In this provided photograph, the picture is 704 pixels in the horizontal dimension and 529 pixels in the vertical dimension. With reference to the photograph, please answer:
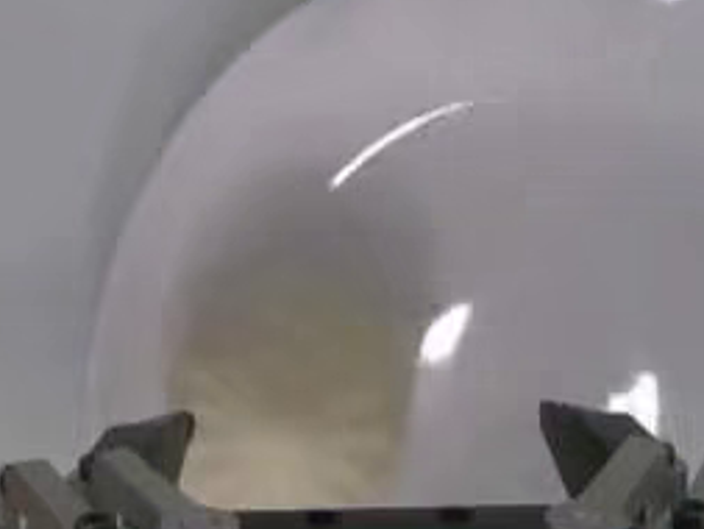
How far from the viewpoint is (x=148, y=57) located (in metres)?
0.321

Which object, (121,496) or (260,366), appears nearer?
(121,496)

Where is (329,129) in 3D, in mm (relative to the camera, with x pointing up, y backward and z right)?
(46, -309, -8)

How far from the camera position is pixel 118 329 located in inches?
11.79

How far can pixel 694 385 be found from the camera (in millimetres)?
327

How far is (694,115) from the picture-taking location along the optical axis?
12.35 inches

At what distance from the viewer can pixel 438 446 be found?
327 millimetres

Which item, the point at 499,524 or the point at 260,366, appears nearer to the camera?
the point at 499,524

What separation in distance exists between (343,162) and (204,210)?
0.050 meters

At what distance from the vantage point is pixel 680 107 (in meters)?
0.313

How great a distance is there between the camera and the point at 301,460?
1.034 feet

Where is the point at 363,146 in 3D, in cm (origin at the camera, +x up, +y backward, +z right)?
(4.1, -31.3, 0.4)

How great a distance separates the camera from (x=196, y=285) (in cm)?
30.8

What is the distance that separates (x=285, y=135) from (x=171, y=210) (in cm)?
4.5

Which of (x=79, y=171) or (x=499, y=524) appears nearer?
(x=499, y=524)

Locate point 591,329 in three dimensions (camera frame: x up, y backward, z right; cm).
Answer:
(-2.3, -32.6, 8.4)

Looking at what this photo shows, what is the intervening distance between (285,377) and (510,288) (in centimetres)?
8.5

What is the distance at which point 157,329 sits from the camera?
0.305 metres

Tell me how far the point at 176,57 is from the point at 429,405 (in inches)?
5.97

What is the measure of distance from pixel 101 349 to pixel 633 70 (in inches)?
7.89

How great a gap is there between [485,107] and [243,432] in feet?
0.453
